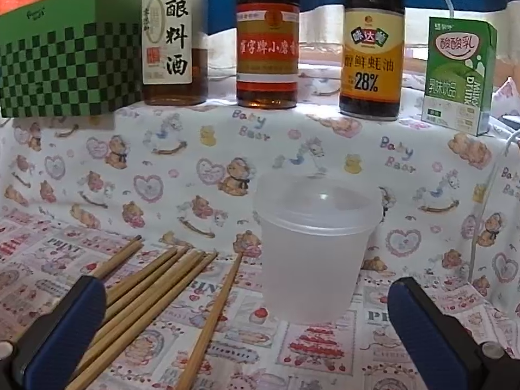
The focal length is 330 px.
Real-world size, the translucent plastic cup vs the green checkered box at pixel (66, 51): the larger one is the green checkered box.
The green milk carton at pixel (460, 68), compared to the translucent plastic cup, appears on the right side in the image.
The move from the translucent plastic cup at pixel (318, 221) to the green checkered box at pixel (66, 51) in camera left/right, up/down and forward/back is 225 millimetres to the left, 155 millimetres up and 74 millimetres forward.
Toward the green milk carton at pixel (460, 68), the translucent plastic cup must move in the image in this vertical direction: up.
